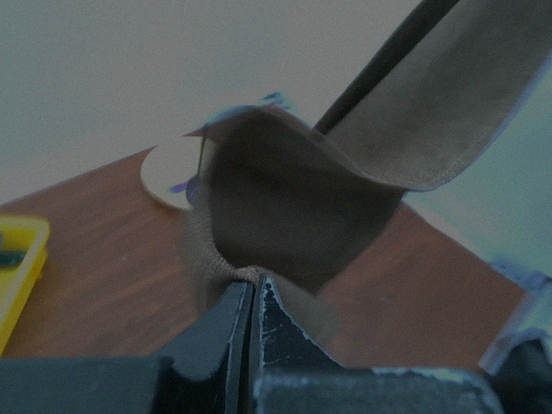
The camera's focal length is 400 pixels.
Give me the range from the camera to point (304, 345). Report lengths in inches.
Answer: 3.2
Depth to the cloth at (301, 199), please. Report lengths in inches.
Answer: 8.3
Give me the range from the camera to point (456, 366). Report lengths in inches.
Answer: 23.1
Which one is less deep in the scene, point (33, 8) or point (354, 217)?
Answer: point (354, 217)
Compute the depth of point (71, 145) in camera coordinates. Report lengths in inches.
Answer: 28.8
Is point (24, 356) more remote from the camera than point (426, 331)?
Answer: No
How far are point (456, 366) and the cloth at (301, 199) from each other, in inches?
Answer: 20.5
